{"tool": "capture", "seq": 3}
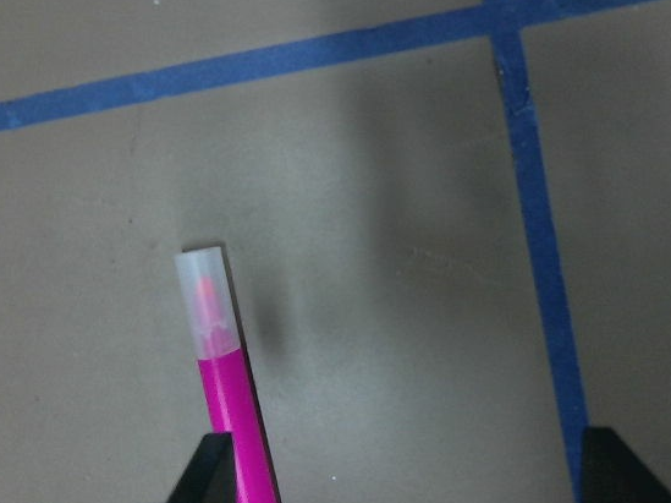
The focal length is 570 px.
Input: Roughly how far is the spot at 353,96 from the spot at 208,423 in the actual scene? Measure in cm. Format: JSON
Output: {"estimate_cm": 12.6}
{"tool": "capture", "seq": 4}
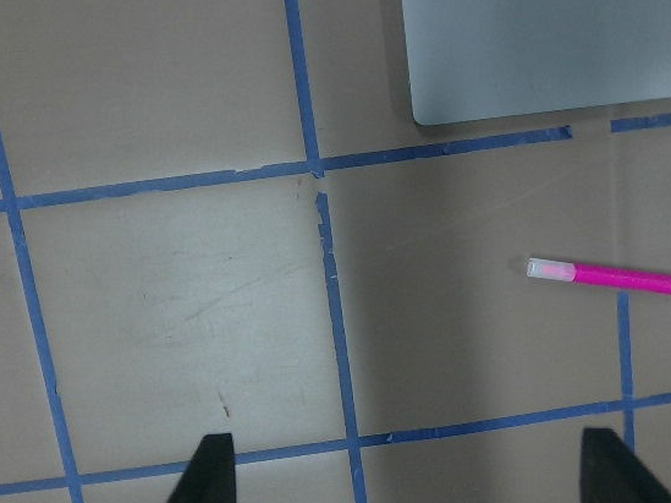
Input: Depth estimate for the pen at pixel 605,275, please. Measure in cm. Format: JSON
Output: {"estimate_cm": 45.4}
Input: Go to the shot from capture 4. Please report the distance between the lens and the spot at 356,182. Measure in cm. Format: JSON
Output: {"estimate_cm": 45.0}
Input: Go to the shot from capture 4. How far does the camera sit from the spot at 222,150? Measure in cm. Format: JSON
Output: {"estimate_cm": 44.5}
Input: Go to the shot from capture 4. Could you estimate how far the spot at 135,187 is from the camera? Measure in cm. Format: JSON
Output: {"estimate_cm": 45.1}
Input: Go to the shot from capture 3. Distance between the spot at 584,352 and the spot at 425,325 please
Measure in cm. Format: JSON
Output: {"estimate_cm": 5.7}
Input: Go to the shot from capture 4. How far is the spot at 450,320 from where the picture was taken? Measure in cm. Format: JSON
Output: {"estimate_cm": 47.1}
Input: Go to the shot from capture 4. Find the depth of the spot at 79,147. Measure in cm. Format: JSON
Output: {"estimate_cm": 44.5}
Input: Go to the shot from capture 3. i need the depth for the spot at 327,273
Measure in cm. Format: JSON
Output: {"estimate_cm": 19.9}
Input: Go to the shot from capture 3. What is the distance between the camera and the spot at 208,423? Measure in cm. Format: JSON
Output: {"estimate_cm": 20.7}
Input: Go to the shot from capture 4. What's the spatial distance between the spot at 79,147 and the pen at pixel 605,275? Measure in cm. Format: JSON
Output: {"estimate_cm": 43.0}
